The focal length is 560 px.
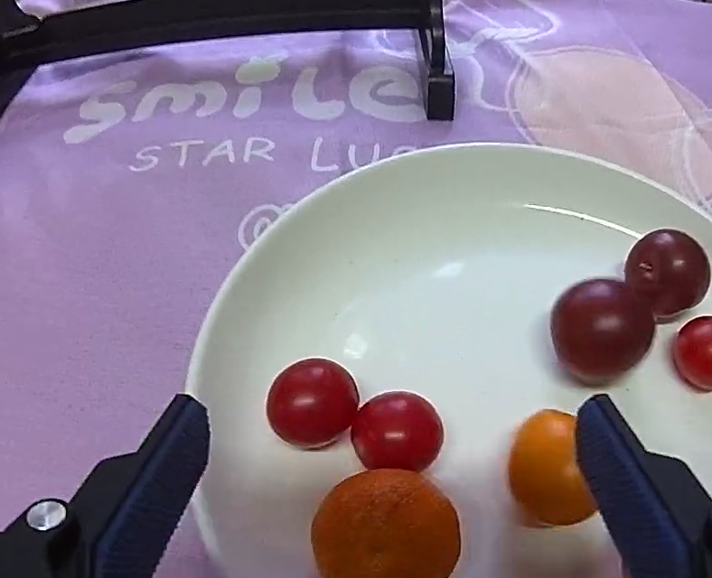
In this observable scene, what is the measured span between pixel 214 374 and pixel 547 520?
123 mm

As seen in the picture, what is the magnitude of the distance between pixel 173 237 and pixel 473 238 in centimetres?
14.6

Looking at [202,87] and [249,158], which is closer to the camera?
[249,158]

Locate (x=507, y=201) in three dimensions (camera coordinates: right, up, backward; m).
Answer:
(0.072, 0.041, -0.256)

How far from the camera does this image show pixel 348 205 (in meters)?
0.242

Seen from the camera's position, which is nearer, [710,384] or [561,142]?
[710,384]

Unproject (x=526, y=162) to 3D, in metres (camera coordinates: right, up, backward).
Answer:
(0.082, 0.061, -0.256)

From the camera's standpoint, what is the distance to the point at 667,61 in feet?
1.159

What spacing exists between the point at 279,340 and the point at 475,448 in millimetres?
86

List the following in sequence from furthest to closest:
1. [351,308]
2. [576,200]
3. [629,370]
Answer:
[576,200], [351,308], [629,370]

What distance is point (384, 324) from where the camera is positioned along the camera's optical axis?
0.754 ft

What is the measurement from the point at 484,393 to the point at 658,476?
12.9 centimetres

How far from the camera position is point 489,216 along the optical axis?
25.4cm

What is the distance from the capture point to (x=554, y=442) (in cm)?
15.8

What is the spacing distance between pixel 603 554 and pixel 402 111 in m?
0.269

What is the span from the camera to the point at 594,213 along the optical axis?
25.1 centimetres

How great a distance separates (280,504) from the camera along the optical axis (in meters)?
0.181

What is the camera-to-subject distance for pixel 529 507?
16.2 centimetres

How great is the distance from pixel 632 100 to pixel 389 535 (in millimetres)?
318

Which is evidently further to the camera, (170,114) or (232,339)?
(170,114)

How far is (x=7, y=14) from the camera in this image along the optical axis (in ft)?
1.129

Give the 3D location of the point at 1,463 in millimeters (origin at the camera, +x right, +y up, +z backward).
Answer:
(-153, -77, -196)

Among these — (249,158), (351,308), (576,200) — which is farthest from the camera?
(249,158)
